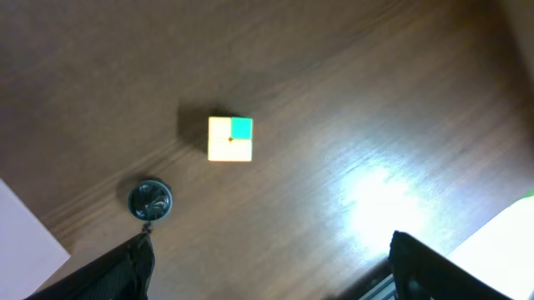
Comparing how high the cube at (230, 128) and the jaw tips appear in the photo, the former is higher.
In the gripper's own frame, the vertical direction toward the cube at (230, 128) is down.
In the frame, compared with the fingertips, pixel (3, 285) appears lower.
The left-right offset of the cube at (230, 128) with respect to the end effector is 4.0 centimeters to the left.
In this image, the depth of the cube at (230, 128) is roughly 30.6 centimeters.
